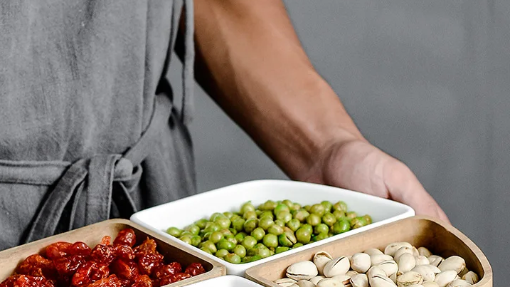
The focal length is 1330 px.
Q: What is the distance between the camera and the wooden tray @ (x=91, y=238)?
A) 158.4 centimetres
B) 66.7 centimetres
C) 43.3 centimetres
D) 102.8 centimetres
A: D
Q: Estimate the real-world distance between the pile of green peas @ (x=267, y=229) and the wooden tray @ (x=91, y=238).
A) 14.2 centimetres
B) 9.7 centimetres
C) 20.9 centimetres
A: A
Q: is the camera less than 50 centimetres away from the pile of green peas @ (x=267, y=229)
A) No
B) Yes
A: A
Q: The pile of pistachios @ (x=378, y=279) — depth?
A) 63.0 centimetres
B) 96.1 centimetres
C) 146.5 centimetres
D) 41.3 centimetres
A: B
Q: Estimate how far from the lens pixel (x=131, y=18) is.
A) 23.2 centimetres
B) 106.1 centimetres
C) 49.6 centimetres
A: B
